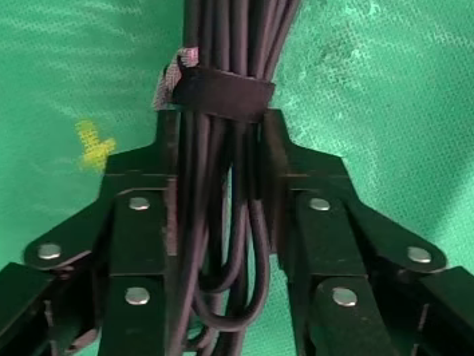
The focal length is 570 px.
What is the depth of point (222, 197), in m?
0.15
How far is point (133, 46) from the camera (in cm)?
16.1
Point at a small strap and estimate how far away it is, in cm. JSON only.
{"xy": [218, 93], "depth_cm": 14.1}
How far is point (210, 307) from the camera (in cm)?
15.5
